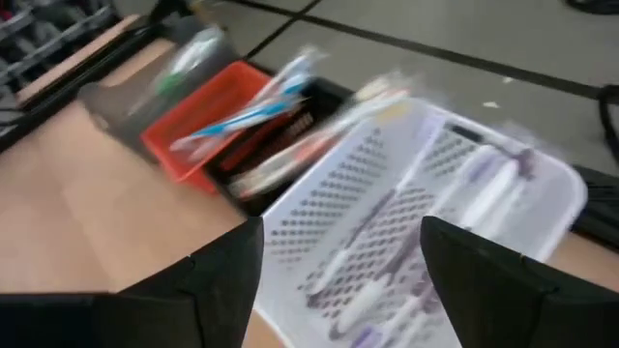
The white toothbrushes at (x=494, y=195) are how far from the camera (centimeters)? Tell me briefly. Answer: I'd estimate 20.7 centimeters.
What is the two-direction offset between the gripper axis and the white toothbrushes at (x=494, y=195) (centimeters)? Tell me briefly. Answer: It's 11.1 centimeters to the right and 3.0 centimeters down.
